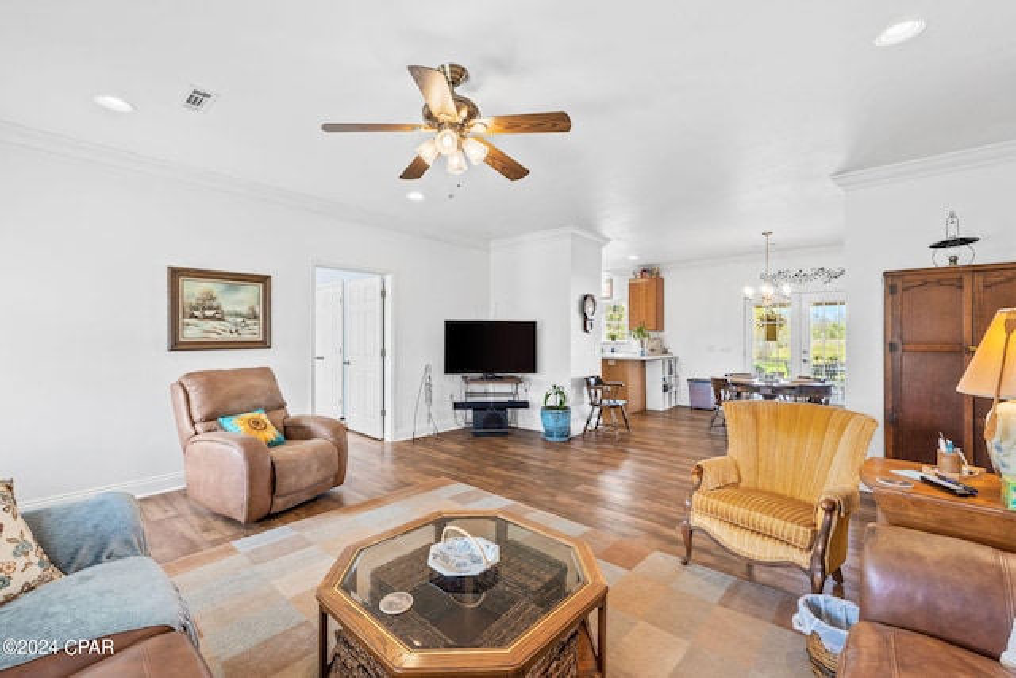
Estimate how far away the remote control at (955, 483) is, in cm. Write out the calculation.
Edges: (932, 475), (977, 492)
Physical size across the view ≈ 20.2 cm
Apparent size = sqrt((977 - 932)^2 + (492 - 475)^2) = 48 px
Focal length ≈ 440 px
Depth = focal length * physical size / apparent size = 440 * 20.2 / 48 = 185.2 cm
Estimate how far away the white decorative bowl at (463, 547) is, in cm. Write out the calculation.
Edges: (427, 553), (500, 553)
Physical size across the view ≈ 29.1 cm
Apparent size = 500 - 427 = 73 px
Depth = focal length * physical size / apparent size = 440 * 29.1 / 73 = 175.4 cm
